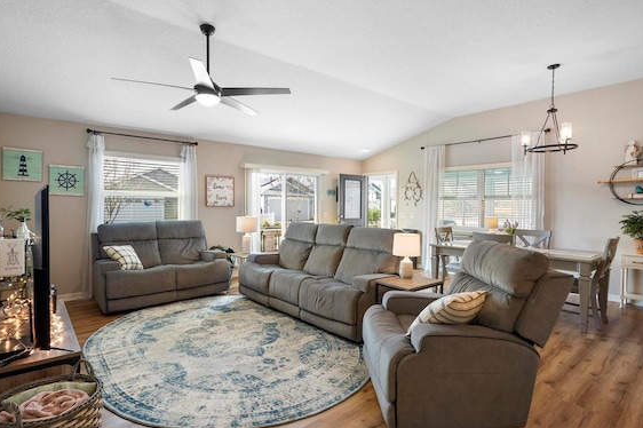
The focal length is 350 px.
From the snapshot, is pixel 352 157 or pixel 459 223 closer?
pixel 459 223

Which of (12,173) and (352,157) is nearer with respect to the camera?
(12,173)

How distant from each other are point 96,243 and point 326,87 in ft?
12.0

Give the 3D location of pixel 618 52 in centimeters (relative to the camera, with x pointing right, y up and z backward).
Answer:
(323, 176, -397)

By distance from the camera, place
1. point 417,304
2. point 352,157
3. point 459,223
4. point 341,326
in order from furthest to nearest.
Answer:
point 352,157 → point 459,223 → point 341,326 → point 417,304

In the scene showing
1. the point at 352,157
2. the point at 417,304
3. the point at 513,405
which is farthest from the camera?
the point at 352,157

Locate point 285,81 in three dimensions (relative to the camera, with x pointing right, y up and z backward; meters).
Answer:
(-0.46, 1.68, -4.46)

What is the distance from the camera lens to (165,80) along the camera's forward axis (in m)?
4.02

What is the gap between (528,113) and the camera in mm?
5615

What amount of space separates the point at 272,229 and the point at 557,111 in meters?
5.04

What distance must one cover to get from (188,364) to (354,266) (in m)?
1.88

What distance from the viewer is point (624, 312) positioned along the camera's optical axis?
4359mm

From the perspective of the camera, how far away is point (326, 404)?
2.23m

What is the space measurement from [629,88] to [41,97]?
24.0 feet

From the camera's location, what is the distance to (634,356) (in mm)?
3079

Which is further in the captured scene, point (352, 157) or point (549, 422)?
point (352, 157)

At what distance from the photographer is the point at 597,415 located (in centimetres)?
219

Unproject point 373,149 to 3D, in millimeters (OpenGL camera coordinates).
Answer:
(1113, 1392, -7626)

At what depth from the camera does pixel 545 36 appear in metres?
3.55

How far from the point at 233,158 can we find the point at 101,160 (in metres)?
2.12

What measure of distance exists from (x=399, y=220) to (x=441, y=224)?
97cm

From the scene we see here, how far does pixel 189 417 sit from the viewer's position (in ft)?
6.73

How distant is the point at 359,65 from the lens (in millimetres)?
4144
